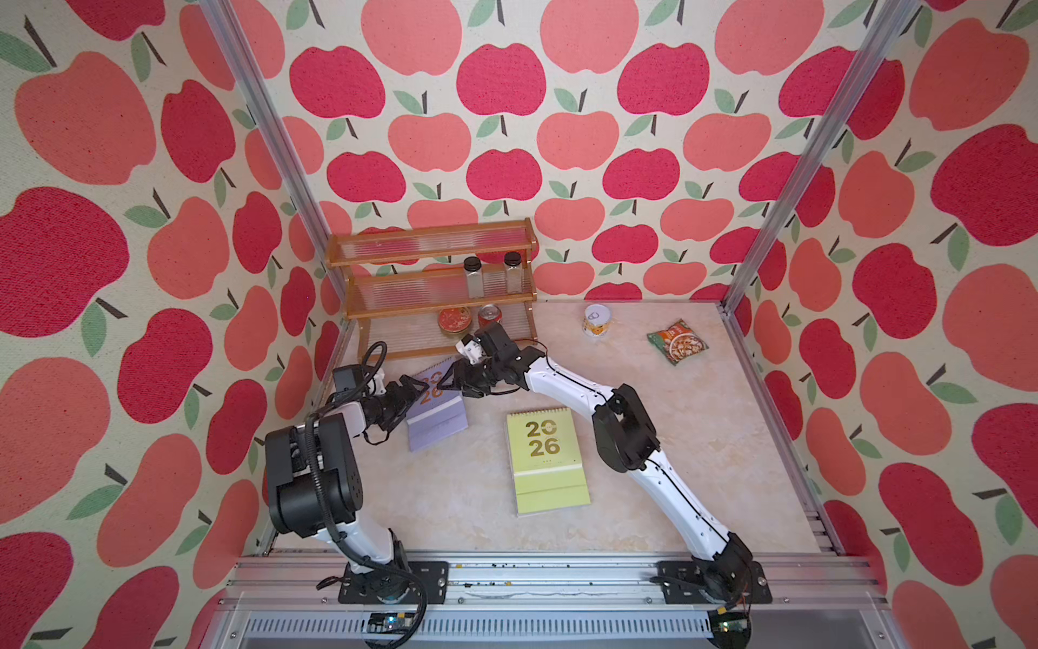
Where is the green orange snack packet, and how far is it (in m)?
(676, 343), 1.093 m
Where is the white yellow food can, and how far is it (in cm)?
(597, 316), 111.3 cm
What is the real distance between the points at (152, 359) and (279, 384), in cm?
31.4
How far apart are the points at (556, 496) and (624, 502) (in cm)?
14.9
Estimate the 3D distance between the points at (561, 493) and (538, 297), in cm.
62.5
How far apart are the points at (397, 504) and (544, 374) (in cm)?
43.3
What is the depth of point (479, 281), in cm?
98.5
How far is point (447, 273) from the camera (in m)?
1.169
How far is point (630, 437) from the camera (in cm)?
66.7
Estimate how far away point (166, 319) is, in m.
0.610
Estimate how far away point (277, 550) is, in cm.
81.3
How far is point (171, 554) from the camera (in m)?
0.634
